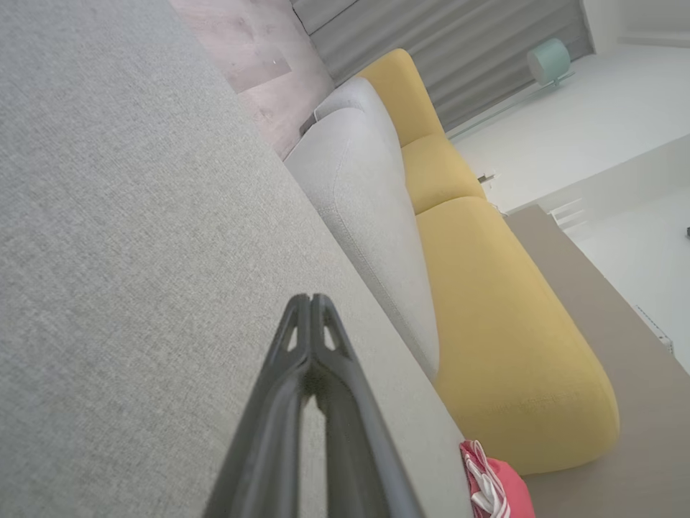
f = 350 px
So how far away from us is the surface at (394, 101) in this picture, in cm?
Measured from the camera, the surface at (394, 101) is 282.8 cm away.

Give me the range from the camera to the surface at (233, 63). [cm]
Looking through the camera, the surface at (233, 63) is about 141.1 cm away.

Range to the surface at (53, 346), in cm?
Relative to the camera, the surface at (53, 346) sits at a depth of 11.9 cm.

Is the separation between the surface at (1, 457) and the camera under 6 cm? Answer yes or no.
no

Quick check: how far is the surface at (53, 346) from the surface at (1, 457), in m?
Measured point to point, the surface at (53, 346) and the surface at (1, 457) are 0.039 m apart.

